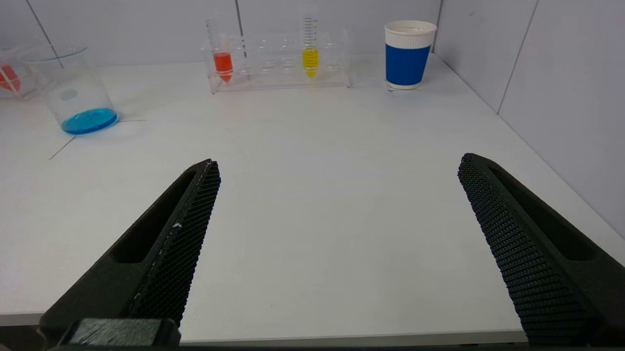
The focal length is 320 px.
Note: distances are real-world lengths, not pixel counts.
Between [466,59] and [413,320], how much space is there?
18.44 inches

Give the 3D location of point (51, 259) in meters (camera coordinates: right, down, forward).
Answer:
(-0.229, 0.069, 0.273)

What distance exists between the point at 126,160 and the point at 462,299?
0.392 m

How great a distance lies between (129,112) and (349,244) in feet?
1.394

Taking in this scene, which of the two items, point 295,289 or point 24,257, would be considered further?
point 24,257

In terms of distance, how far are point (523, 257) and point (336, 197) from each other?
0.240 meters

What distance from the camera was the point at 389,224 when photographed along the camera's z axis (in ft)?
0.953

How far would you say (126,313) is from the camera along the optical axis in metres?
0.065

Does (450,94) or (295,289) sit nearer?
(295,289)

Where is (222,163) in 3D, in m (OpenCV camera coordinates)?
(-0.109, -0.020, 0.377)

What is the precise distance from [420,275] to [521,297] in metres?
0.169

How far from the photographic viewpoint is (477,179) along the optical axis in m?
0.111

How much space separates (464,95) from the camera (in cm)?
49.4

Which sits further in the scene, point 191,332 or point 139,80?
point 139,80

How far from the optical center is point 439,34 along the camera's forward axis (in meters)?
0.636

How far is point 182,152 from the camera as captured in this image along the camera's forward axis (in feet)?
1.311

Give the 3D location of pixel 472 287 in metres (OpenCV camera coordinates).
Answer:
(0.118, 0.081, 0.236)

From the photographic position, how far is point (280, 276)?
0.252m

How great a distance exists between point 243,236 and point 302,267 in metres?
0.064

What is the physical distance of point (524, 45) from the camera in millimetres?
379

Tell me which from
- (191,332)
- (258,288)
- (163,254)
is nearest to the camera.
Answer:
(163,254)

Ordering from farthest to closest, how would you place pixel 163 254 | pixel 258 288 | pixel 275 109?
1. pixel 275 109
2. pixel 258 288
3. pixel 163 254

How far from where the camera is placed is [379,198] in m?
0.319
